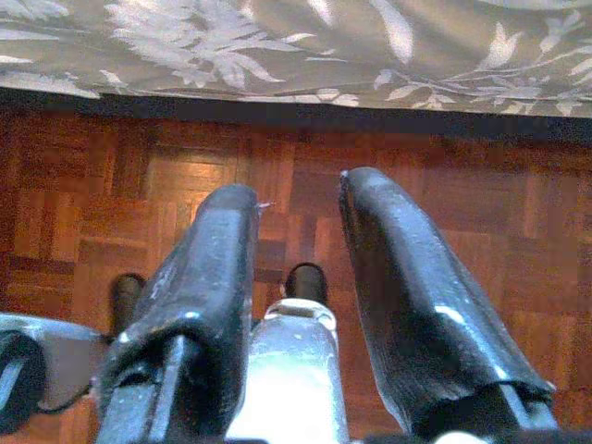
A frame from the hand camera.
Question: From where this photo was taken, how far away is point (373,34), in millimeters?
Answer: Roughly 312 millimeters from the viewpoint.

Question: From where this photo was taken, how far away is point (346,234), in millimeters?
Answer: Roughly 98 millimeters from the viewpoint.

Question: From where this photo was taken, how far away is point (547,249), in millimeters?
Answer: Roughly 659 millimeters from the viewpoint.

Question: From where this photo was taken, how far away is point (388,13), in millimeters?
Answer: Roughly 289 millimeters from the viewpoint.

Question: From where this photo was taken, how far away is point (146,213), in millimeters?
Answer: Roughly 687 millimeters from the viewpoint.

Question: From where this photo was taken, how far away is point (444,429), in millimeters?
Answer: Roughly 61 millimeters from the viewpoint.

